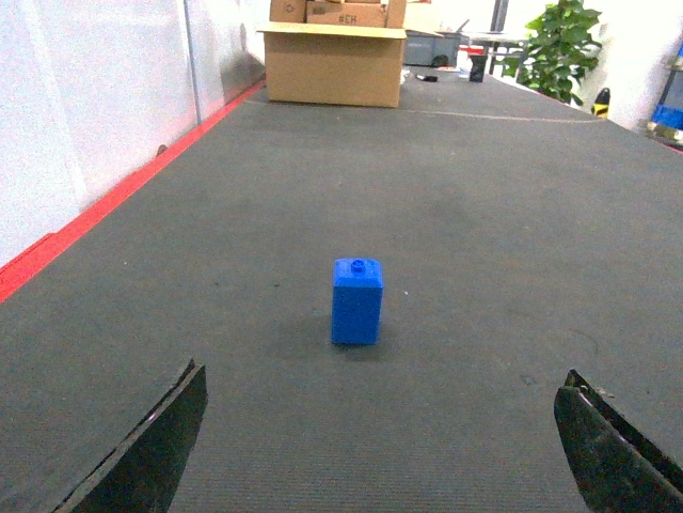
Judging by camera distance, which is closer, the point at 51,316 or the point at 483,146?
the point at 51,316

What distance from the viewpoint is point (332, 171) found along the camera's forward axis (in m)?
0.86

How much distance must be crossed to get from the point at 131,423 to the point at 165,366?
337 millimetres

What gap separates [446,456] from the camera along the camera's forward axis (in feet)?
1.04

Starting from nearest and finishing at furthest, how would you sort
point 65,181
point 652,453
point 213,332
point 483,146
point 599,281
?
1. point 652,453
2. point 213,332
3. point 599,281
4. point 65,181
5. point 483,146

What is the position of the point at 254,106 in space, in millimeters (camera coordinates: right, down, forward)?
(-314, -529, 1403)

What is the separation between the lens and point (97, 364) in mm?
384

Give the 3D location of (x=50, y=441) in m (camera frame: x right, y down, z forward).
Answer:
(-0.223, 0.130, 0.318)

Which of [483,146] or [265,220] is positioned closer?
[265,220]

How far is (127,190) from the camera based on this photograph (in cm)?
74.8

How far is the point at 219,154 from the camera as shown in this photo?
0.94 metres

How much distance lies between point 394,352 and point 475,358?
0.254 ft

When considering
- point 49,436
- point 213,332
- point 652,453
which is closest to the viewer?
point 652,453

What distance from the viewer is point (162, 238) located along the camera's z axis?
59.0cm

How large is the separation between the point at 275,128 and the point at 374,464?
1016 mm

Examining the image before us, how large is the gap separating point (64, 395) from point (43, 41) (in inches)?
20.00

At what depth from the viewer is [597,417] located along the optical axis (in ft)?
0.29

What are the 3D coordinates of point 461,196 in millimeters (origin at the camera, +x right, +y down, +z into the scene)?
(203, -131, 783)

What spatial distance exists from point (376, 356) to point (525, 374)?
13.8cm

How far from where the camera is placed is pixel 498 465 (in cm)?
31.4

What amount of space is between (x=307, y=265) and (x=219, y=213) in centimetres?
21.6

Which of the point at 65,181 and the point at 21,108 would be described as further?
the point at 65,181

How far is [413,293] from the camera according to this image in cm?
49.9
